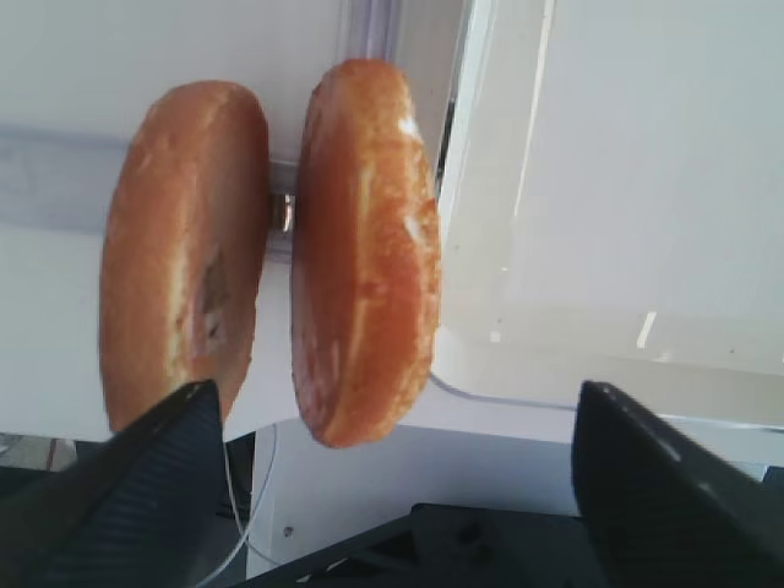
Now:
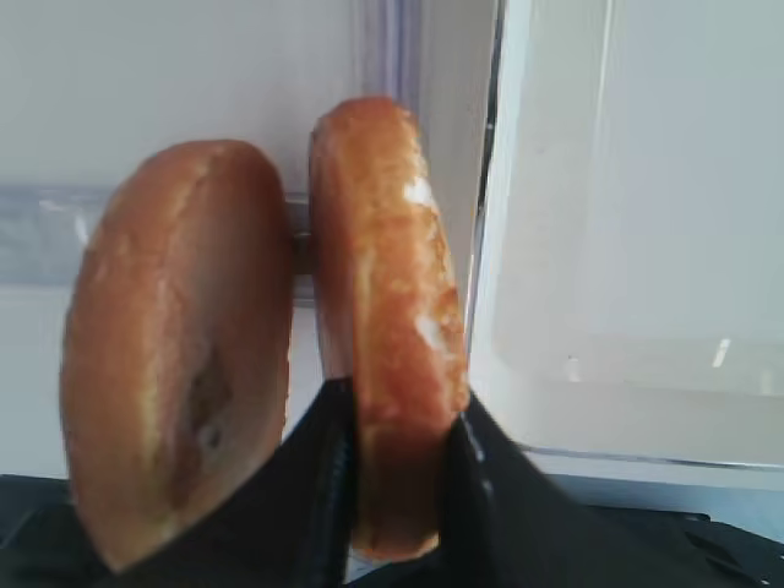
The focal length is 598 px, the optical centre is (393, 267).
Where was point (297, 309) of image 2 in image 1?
[266, 262]
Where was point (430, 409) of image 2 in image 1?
[412, 289]
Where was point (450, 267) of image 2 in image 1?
[430, 184]
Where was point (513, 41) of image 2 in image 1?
[475, 38]
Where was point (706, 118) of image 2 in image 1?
[619, 121]
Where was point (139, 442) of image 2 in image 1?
[166, 304]
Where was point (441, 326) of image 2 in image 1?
[422, 225]
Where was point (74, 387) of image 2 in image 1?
[115, 253]
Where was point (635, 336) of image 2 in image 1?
[552, 305]
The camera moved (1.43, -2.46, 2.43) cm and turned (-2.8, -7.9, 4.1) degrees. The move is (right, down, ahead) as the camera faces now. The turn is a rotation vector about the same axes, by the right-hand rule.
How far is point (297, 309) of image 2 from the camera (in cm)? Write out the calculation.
In image 1: (266, 262)
Lens distortion: small
With the camera's turn undone = (266, 262) rotated by (2.8, 7.9, -4.1) degrees = (349, 239)
Parallax in y = 239 - 309 = -70 px
Pixels from centre = 239 - 267 = -28 px
Depth = (focal length * move down - pixels from centre * move ahead) / parallax = (598 * (-2.46) - (-28) * 2.43) / (-70) = (-1471.08 - (-68.04)) / (-70) = -1403.04 / (-70) = 20.0 cm
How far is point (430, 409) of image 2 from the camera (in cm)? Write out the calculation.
In image 1: (412, 289)
Lens distortion: small
With the camera's turn undone = (412, 289) rotated by (2.8, 7.9, -4.1) degrees = (496, 255)
Parallax in y = 255 - 409 = -154 px
Pixels from centre = 255 - 267 = -12 px
Depth = (focal length * move down - pixels from centre * move ahead) / parallax = (598 * (-2.46) - (-12) * 2.43) / (-154) = (-1471.08 - (-29.16)) / (-154) = -1441.92 / (-154) = 9.4 cm
